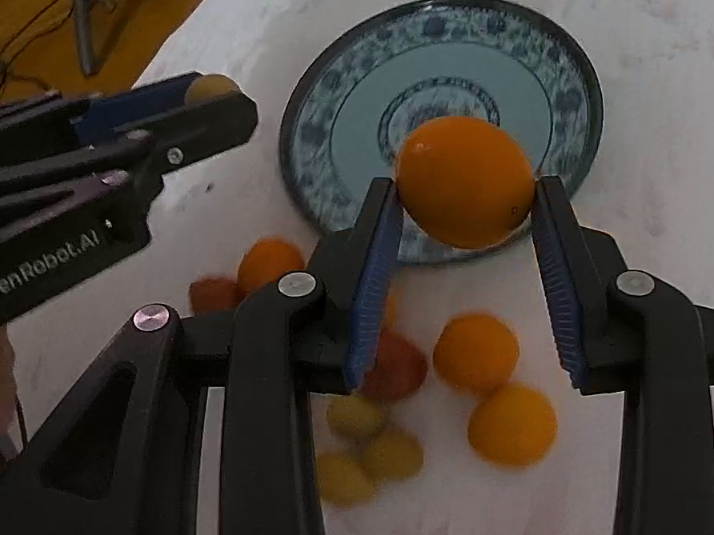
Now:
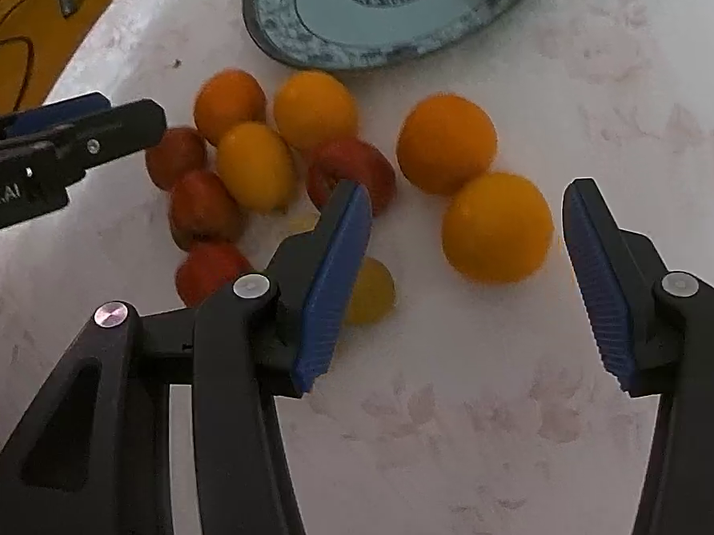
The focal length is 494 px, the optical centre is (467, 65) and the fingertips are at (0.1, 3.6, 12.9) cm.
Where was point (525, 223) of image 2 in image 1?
[535, 425]
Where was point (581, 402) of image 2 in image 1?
out of view
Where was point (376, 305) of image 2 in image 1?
[406, 463]
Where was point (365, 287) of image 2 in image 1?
[396, 448]
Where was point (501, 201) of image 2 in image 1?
[519, 409]
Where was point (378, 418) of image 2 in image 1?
out of view
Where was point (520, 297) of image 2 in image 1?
[523, 467]
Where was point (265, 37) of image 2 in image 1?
[301, 195]
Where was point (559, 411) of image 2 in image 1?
out of view
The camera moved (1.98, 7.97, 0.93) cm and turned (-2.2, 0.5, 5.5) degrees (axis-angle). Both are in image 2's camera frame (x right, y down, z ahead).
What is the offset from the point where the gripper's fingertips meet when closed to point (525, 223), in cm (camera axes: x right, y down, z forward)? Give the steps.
Same point in image 1: (535, 425)
Lens distortion: too large to triangulate
Estimated depth ≈ 13.8 cm
Right of the camera ≈ 1.7 cm
Down from the camera ≈ 4.6 cm
From the fingertips = (right, down, depth) − fingertips = (1.7, 4.6, 13.8) − (0.1, 3.6, 12.9) = (1.6, 1.0, 0.9) cm
Between the fingers? maybe
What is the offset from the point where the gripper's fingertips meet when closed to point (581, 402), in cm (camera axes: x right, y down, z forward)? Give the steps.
Same point in image 1: out of view, so can't triangulate
Estimated depth ≈ 12.2 cm
Right of the camera ≈ 3.5 cm
Down from the camera ≈ 10.3 cm
From the fingertips = (right, down, depth) − fingertips = (3.5, 10.3, 12.2) − (0.1, 3.6, 12.9) = (3.4, 6.7, -0.7) cm
Between the fingers? no
